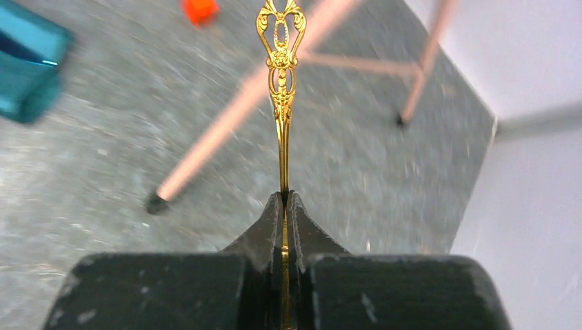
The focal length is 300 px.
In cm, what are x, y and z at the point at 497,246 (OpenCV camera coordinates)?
(32.2, 12.4, 45.6)

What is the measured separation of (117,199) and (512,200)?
57.4 centimetres

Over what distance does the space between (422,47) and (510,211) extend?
12.02 inches

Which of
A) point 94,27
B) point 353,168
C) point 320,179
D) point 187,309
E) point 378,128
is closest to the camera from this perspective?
point 187,309

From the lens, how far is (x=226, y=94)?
33.7 centimetres

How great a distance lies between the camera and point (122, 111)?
0.946ft

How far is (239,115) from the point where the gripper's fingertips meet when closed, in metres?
0.093

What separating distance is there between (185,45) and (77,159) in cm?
15.8

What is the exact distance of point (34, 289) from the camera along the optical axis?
24.4cm

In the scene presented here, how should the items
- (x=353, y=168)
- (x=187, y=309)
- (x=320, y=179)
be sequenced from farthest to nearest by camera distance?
(x=353, y=168), (x=320, y=179), (x=187, y=309)

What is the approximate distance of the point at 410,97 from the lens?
0.375 meters

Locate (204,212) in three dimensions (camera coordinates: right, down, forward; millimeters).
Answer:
(-89, 49, 312)

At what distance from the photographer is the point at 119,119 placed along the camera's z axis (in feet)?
0.939

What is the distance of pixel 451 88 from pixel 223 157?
0.427 meters

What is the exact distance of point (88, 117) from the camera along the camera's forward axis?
27.5 cm

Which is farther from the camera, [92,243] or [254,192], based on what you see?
[254,192]

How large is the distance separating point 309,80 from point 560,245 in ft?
1.323

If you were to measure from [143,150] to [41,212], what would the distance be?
97mm

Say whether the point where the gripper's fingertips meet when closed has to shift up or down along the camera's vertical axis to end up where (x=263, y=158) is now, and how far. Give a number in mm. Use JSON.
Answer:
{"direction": "up", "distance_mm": 26}

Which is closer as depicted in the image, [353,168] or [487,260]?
[353,168]

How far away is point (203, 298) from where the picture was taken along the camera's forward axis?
0.101 feet

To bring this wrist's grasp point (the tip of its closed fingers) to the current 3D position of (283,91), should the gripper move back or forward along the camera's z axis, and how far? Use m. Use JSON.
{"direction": "back", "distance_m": 0.020}

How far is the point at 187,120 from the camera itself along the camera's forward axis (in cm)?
31.4

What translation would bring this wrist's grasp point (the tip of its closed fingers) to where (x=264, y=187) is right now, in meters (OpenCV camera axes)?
(-0.027, 0.008, 0.195)

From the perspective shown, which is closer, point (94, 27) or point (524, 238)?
point (94, 27)

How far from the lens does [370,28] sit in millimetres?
450

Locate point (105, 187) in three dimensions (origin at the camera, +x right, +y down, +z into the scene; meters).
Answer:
(-0.172, 0.020, 0.275)
